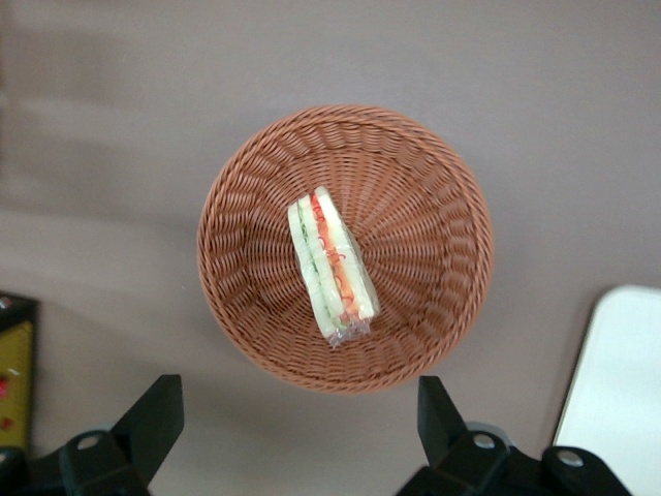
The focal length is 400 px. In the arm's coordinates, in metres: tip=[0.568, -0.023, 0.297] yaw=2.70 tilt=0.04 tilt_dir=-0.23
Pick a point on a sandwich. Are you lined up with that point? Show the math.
Sandwich: at (331, 268)
Where the gripper would land: (327, 276)
Gap right in the image ~ 0.003 m
Gap up in the image ~ 0.006 m
Image right, in the arm's axes = (cos(yaw), sin(yaw)) = (cos(2.70), sin(2.70)) = (-0.904, 0.427)
Image up, in the arm's axes = (-sin(yaw), cos(yaw)) = (-0.427, -0.904)
Move = gap right * image right + gap up * image up = 0.003 * (-0.904, 0.427) + 0.006 * (-0.427, -0.904) = (-0.005, -0.004) m
Target = tip + move = (0.568, -0.023) + (-0.005, -0.004) = (0.563, -0.027) m
Length of the move = sqrt((-0.005)**2 + (-0.004)**2) = 0.006 m
Lined up (within 0.02 m)? 0.006 < 0.02, so yes
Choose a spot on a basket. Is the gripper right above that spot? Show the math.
Basket: at (434, 258)
Where the gripper would land: (327, 276)
Gap right in the image ~ 0.112 m
Gap up in the image ~ -0.003 m
Image right, in the arm's axes = (cos(yaw), sin(yaw)) = (cos(2.70), sin(2.70)) = (-0.904, 0.427)
Image up, in the arm's axes = (-sin(yaw), cos(yaw)) = (-0.427, -0.904)
Move = gap right * image right + gap up * image up = 0.112 * (-0.904, 0.427) + (-0.003) * (-0.427, -0.904) = (-0.100, 0.051) m
Target = tip + move = (0.568, -0.023) + (-0.100, 0.051) = (0.468, 0.028) m
Length of the move = sqrt((-0.100)**2 + 0.051**2) = 0.112 m
Lined up (within 0.02 m)? 0.112 >= 0.02, so no
